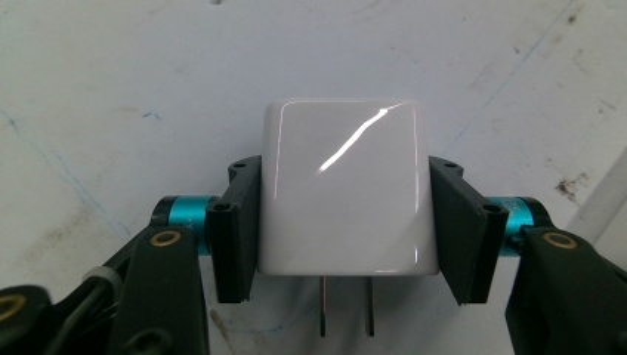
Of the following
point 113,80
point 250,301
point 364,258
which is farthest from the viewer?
point 113,80

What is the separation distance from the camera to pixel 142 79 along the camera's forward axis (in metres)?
0.12

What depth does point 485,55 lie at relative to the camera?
12.6 centimetres

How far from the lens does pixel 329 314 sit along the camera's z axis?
94 mm

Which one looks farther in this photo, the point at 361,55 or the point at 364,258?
the point at 361,55

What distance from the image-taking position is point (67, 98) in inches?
4.78

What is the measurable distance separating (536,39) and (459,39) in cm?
3.1

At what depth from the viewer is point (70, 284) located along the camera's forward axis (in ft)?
0.33

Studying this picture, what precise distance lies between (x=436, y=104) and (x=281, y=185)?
7.3 cm

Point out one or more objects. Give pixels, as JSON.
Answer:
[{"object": "glossy white plug adapter", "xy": [345, 195]}]

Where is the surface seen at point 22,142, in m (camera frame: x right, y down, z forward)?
(-0.105, -0.012, 0.116)

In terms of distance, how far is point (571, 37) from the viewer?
12.9 centimetres

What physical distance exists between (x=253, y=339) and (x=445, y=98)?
10.7cm

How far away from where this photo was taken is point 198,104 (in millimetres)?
120

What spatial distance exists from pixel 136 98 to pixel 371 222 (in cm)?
10.1

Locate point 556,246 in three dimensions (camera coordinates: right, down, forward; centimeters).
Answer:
(5.0, 1.4, 6.4)

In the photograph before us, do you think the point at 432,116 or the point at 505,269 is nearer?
the point at 505,269

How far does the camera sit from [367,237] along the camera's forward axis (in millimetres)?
77
